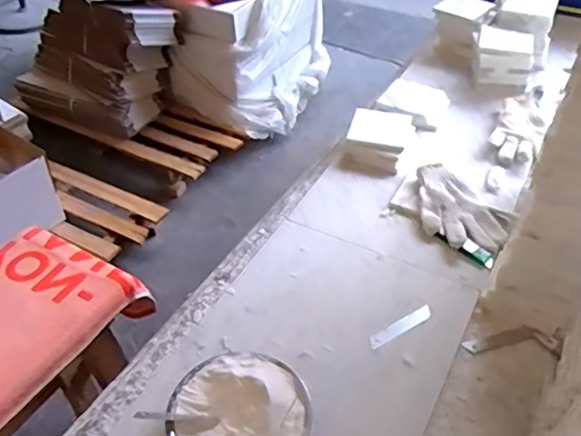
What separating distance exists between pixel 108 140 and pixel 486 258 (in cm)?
185.6

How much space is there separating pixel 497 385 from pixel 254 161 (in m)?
1.780

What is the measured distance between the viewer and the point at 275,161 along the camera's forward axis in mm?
2446

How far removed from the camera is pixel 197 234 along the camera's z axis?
2.247 m

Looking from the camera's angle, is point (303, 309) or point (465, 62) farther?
point (465, 62)

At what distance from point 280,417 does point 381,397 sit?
0.137 m

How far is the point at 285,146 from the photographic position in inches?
101.57

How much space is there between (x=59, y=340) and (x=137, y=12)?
1472mm

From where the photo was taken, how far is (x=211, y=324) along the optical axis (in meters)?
0.779

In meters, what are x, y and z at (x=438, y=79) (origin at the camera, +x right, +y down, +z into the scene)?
(0.309, -0.288, 1.232)

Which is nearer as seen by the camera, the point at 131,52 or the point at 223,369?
the point at 223,369

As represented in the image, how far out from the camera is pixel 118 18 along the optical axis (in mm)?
2126

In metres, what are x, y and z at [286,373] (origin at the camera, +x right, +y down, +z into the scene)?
(-0.005, 0.176, 0.670)

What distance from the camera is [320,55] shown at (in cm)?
279.8

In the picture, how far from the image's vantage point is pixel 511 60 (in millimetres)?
1183

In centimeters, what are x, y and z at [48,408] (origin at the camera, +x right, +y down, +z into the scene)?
(-57.8, 45.5, 141.2)

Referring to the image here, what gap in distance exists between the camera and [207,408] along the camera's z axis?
65.2cm

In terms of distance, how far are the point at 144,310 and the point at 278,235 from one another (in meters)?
0.394

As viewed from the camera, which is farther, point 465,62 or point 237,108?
point 237,108

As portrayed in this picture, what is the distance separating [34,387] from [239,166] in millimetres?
1524

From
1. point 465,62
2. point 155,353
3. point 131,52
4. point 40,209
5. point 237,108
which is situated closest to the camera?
point 155,353

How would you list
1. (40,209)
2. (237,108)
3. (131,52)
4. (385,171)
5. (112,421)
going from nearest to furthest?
(112,421) → (385,171) → (40,209) → (131,52) → (237,108)

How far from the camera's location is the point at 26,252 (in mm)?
1115
